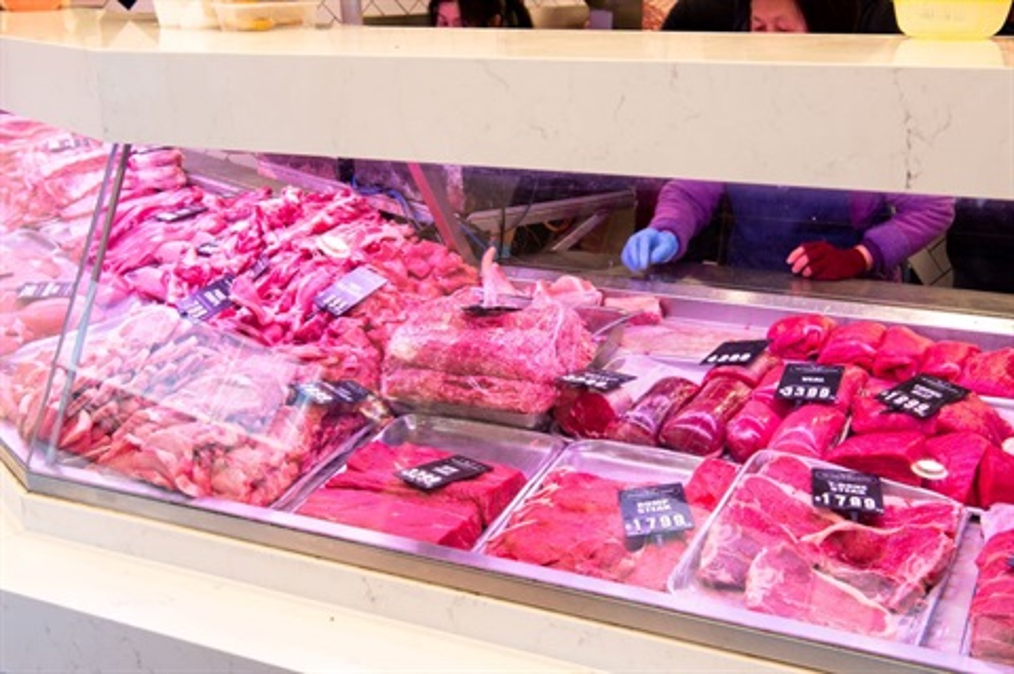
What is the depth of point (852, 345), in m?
2.421
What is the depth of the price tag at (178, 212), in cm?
341.6
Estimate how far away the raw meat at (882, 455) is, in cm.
204.3
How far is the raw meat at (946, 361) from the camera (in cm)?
236.5
